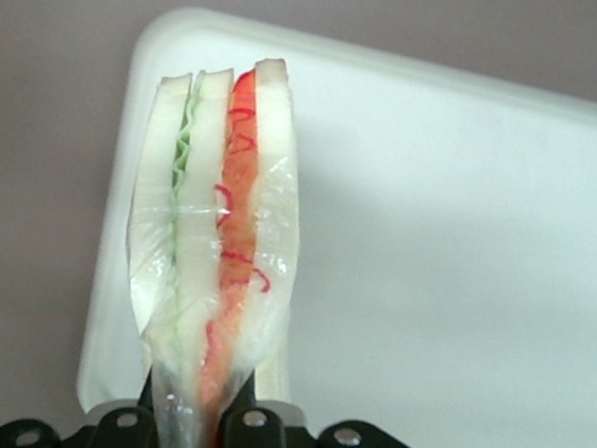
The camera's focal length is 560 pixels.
Say how far pixel (310, 184) is from the wrapped sandwich located at (215, 234).
(A) 0.324m
(B) 0.575m
(C) 0.103m
(D) 0.183m
D
Say the depth of the wrapped sandwich located at (215, 234).
(A) 0.149m
(B) 0.273m
A
Let me know the depth of pixel (429, 366).
(A) 0.362m
(B) 0.742m
A
What's the 3D distance pixel (458, 96) to pixel (569, 397)?
(A) 0.440m
(B) 2.006m
(C) 0.939m
(D) 0.206m
D
pixel (182, 427) or pixel (283, 10) nearer to camera
(A) pixel (283, 10)
(B) pixel (182, 427)
B
Which one is closer to the lens, pixel (569, 397) or pixel (458, 96), in this image?
(A) pixel (458, 96)
(B) pixel (569, 397)
A
